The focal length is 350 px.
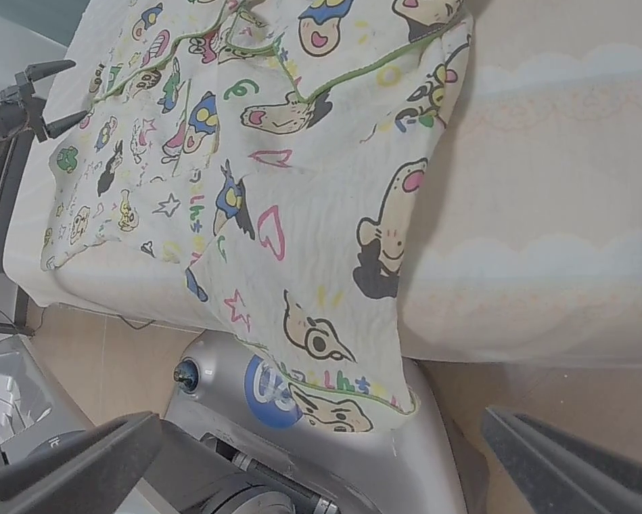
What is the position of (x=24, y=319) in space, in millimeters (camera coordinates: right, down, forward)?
(-2040, 449, 1940)

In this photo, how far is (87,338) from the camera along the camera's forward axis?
1276 mm

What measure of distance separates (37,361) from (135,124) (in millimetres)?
326

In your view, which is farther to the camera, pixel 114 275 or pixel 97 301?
pixel 97 301

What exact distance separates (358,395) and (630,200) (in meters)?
0.15

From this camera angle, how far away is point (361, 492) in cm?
32.5

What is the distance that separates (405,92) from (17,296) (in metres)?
2.76

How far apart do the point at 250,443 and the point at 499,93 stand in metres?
0.43

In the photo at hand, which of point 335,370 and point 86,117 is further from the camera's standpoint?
point 86,117

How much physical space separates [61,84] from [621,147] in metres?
1.10

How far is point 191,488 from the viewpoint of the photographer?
0.26 metres

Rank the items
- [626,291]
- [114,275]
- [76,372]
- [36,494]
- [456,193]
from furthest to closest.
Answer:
[76,372] → [114,275] → [456,193] → [626,291] → [36,494]

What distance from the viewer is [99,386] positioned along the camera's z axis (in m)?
1.15

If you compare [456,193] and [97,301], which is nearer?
[456,193]

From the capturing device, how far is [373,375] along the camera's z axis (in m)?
0.16

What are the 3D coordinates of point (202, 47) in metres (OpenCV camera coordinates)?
(-0.103, -0.183, 0.267)

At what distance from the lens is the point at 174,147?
0.840ft

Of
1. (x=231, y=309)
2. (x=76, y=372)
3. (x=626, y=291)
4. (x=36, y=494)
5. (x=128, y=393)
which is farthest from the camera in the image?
(x=76, y=372)

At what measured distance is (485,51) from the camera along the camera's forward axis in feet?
0.45

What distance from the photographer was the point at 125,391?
1025mm

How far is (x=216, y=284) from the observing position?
0.708 feet

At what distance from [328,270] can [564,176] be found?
10.0 centimetres

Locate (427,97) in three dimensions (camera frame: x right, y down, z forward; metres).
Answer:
(0.043, -0.063, 0.128)
